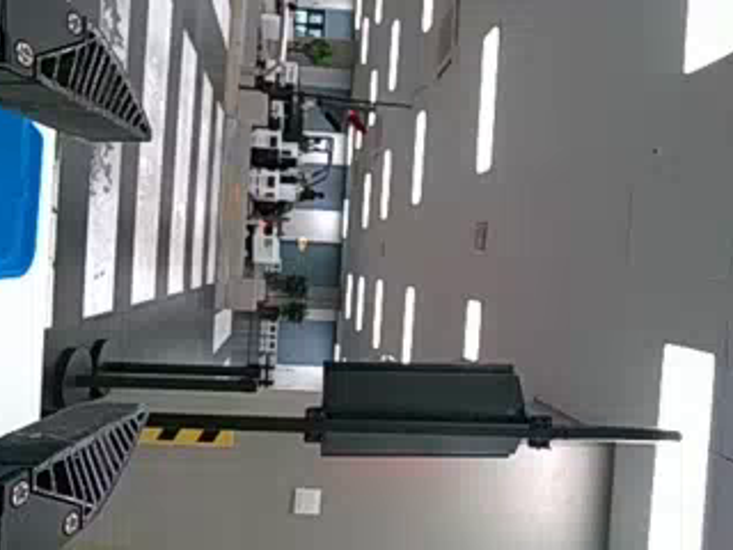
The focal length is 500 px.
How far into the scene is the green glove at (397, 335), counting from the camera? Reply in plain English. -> I don't see the green glove anywhere in the frame.
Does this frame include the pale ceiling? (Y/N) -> Y
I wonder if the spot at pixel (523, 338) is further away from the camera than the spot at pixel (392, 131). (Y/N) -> N
